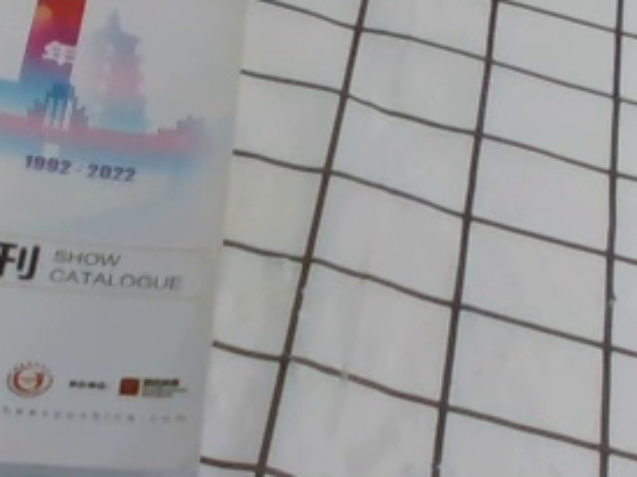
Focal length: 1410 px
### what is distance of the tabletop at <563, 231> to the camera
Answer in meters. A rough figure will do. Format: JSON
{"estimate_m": 0.48}

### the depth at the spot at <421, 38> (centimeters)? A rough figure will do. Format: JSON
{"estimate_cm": 53}

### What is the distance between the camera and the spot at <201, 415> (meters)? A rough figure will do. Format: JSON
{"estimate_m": 0.39}

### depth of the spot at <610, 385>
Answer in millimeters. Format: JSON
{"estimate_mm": 440}

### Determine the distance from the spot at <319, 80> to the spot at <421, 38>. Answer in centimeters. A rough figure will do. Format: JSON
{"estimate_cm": 5}

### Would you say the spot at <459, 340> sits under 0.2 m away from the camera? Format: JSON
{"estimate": false}

